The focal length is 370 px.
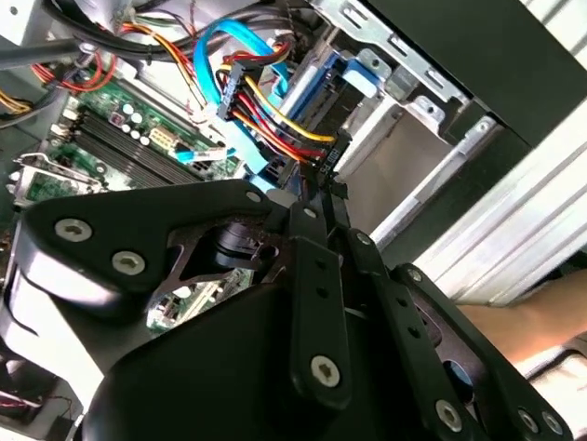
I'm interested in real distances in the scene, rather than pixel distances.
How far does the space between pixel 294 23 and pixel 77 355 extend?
240 mm

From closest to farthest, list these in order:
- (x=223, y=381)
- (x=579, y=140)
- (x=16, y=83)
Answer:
(x=223, y=381), (x=16, y=83), (x=579, y=140)

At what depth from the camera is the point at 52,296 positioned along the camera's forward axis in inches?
2.60

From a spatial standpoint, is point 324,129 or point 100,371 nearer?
point 100,371

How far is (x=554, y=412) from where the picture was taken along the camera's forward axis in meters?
0.088

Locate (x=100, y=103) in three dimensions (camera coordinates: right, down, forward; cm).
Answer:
(-16.9, -10.2, 31.8)

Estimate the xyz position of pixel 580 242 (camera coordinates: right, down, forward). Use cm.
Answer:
(30.9, 2.4, 39.4)

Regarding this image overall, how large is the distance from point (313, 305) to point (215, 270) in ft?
0.133

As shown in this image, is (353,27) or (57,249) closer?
(57,249)

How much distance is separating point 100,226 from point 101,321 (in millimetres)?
18

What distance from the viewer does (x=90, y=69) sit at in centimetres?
30.6

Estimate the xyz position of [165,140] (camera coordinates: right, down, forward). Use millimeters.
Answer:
(-114, -71, 325)

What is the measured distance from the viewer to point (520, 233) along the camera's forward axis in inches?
15.42

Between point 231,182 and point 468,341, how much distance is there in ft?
0.267

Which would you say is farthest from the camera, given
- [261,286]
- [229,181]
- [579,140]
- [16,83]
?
[579,140]

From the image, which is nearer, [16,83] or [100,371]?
[100,371]

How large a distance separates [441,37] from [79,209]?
5.85 inches

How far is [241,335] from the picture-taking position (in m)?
0.072

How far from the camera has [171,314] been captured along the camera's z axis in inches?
16.91

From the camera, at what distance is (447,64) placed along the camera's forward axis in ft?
0.509

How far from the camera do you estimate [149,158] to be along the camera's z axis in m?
0.336

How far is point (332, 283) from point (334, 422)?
31 mm

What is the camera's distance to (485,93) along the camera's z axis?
0.160m
